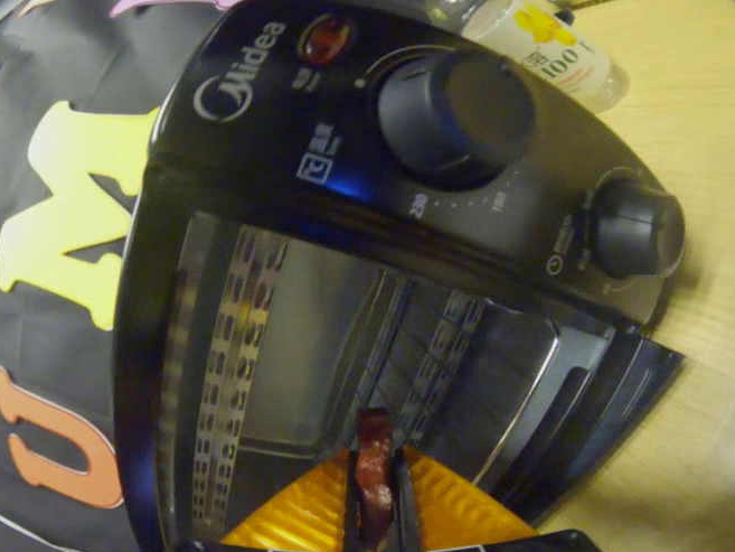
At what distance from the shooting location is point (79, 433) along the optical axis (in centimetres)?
38.1

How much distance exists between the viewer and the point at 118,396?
0.244 feet

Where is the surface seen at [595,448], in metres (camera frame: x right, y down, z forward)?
(0.102, 0.082, 0.116)

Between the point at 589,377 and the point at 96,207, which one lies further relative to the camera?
the point at 96,207

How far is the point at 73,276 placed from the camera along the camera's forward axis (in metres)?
0.376

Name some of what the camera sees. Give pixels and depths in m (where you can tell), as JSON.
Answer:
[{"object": "clear bottle", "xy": [540, 36]}, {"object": "black electric oven", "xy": [273, 103], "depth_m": 0.066}]

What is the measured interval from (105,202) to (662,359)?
573mm

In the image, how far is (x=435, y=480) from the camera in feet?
0.322

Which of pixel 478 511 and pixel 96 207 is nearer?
pixel 478 511

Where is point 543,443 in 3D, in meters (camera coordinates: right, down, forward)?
(0.083, 0.086, 0.135)

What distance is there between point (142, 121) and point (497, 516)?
22.14 inches

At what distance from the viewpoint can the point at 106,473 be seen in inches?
15.71

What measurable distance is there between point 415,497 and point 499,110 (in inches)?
4.70

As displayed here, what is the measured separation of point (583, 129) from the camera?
0.276ft

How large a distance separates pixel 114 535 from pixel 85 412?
0.381 m

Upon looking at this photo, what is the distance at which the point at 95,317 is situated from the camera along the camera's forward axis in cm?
38.5

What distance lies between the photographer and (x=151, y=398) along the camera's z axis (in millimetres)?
81

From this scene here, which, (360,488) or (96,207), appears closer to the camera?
(360,488)
